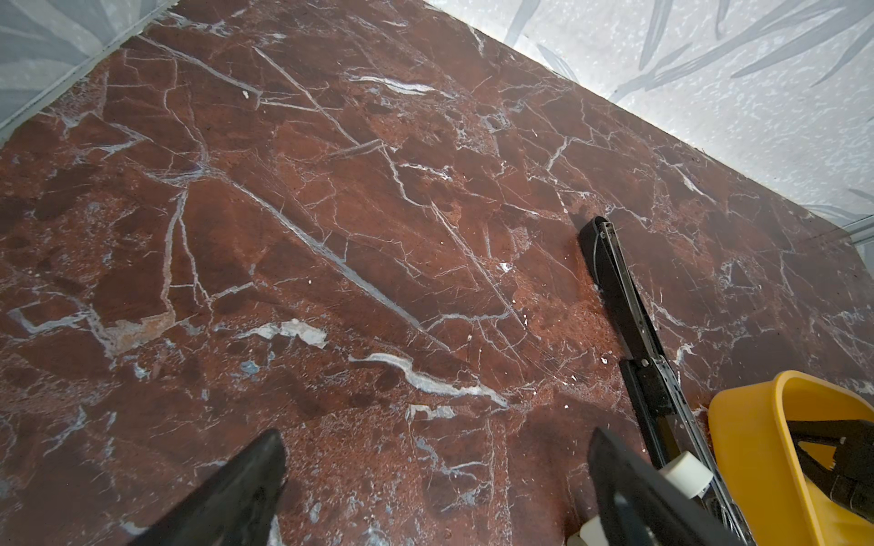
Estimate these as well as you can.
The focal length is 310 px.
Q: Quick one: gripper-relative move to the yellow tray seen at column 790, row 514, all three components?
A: Right by 25.9 cm / down by 15.9 cm / forward by 6.0 cm
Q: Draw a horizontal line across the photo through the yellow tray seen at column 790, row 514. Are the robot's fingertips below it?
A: No
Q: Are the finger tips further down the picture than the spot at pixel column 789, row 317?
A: Yes
